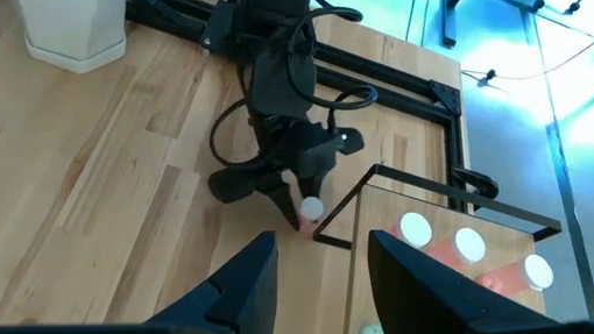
Guess how far the spot at pixel 72,157 is from the lens. Give it in cm.
approx. 44.8 cm
Which has more distance from the camera: the spot at pixel 12,119 or the spot at pixel 458,279?
the spot at pixel 12,119
What depth would a depth sensor at the camera report for the spot at pixel 504,128? Give it in cm.
approx. 211.4 cm
Checking: how far is the spot at pixel 386,112 from my camera right now? Give it in cm.
approx. 64.3 cm
Find the real distance, not the image one, between the spot at pixel 409,199 and the spot at pixel 504,128. Give it in cm.
approx. 204.7 cm
